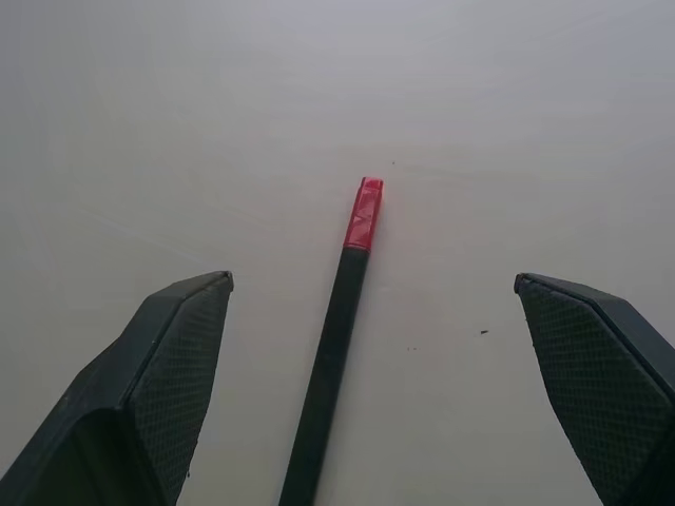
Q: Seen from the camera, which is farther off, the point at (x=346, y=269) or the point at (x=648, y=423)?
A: The point at (x=346, y=269)
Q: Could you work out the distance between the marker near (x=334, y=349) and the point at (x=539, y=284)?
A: About 7.4 centimetres
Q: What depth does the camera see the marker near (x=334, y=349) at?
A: About 14.5 centimetres
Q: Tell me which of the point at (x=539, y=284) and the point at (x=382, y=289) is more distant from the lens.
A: The point at (x=382, y=289)
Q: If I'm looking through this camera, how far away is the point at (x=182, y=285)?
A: About 8.8 centimetres
